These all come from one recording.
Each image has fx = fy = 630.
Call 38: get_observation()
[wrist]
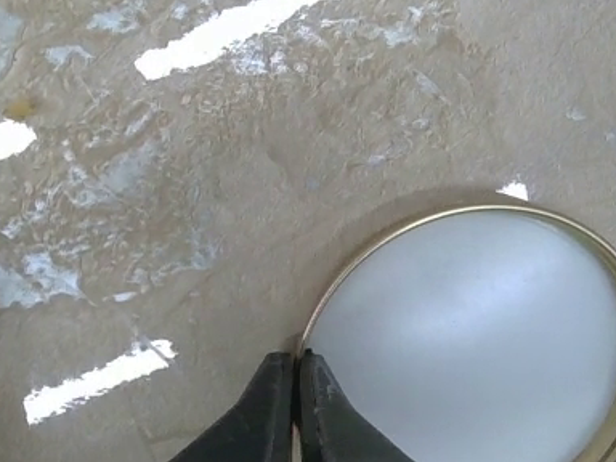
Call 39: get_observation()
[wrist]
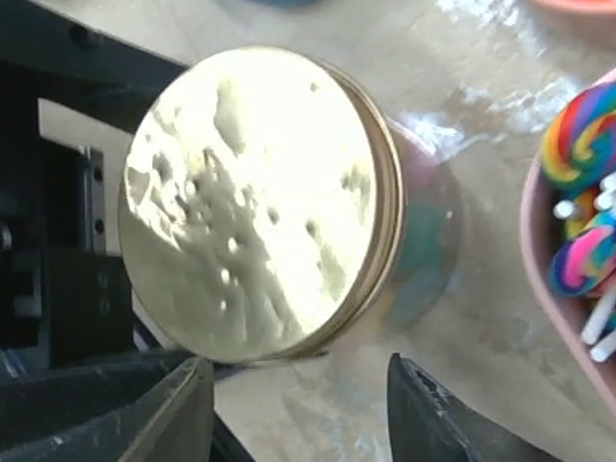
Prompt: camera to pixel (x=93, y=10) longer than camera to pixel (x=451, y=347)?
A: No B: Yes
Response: B

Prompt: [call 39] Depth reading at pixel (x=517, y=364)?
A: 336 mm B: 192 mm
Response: B

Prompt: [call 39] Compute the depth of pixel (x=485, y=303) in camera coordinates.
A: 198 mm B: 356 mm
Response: A

